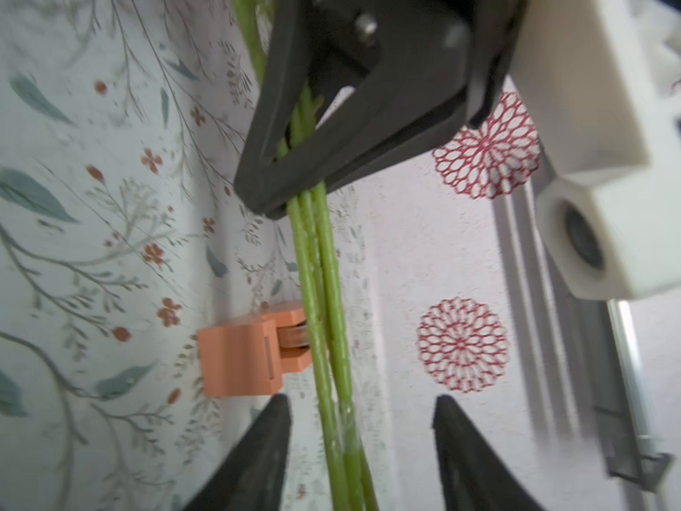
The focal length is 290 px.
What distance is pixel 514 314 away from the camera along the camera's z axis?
1.701 feet

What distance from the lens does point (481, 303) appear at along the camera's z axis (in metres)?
0.543

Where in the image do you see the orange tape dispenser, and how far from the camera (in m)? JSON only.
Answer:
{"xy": [241, 353], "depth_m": 0.194}

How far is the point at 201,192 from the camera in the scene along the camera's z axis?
23.0cm

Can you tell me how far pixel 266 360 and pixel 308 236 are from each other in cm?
11.1

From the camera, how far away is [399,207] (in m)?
0.610

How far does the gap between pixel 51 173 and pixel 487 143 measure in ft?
2.036

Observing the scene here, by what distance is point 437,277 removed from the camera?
1.892ft

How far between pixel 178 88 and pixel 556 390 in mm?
670

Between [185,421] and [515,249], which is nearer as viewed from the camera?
[185,421]

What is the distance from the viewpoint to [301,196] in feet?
0.358

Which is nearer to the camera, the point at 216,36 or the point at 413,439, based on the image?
the point at 216,36

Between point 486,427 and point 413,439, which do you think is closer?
point 486,427

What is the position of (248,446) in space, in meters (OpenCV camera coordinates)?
(-0.023, 0.044, 0.074)

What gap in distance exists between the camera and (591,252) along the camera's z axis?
2.71 inches

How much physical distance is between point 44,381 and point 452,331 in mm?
562

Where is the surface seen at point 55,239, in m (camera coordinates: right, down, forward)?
(-0.134, -0.007, 0.147)

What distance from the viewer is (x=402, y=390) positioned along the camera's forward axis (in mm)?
592
